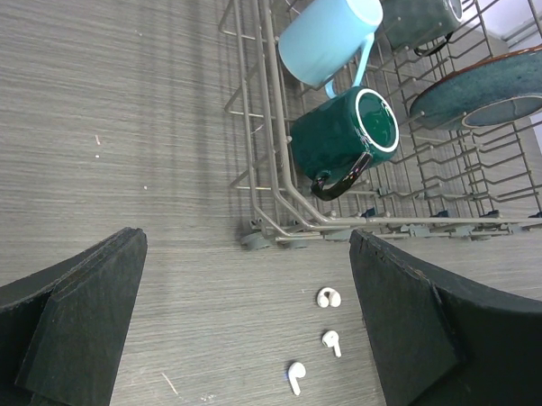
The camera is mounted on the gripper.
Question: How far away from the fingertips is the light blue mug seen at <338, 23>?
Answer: About 30.7 centimetres.

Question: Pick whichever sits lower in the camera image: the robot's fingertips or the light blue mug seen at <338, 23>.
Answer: The robot's fingertips.

